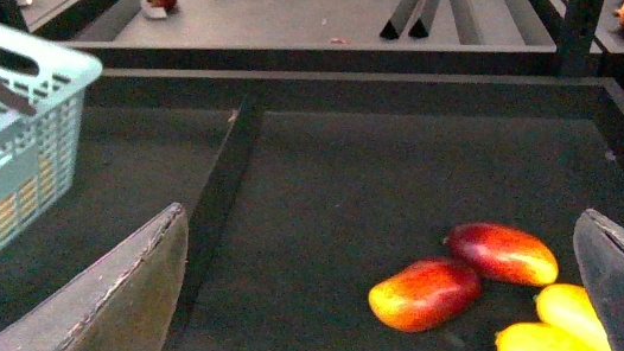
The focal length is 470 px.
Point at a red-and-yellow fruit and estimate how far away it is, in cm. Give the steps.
Location: (465, 274)
Edges: (380, 321), (470, 268)
Apparent span = √((470 − 380)² + (321 − 268)²) = 104 px
Physical span ≈ 11.3 cm
Depth = focal length × physical span ÷ apparent span = 470 × 11.3 ÷ 104 = 51.1 cm
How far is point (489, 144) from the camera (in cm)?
77.7
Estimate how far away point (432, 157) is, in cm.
75.1
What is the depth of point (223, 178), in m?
0.675
